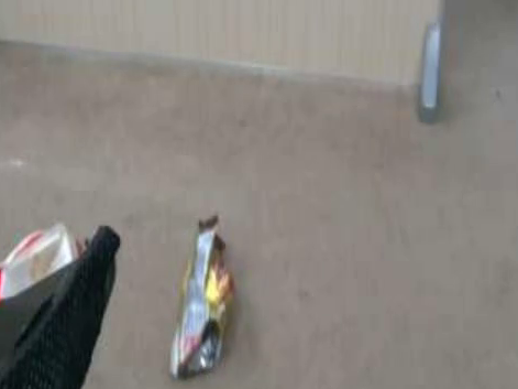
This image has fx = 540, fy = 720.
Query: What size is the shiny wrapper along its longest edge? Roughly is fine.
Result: about 181mm
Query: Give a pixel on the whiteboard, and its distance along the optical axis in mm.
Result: I can't spot any whiteboard.
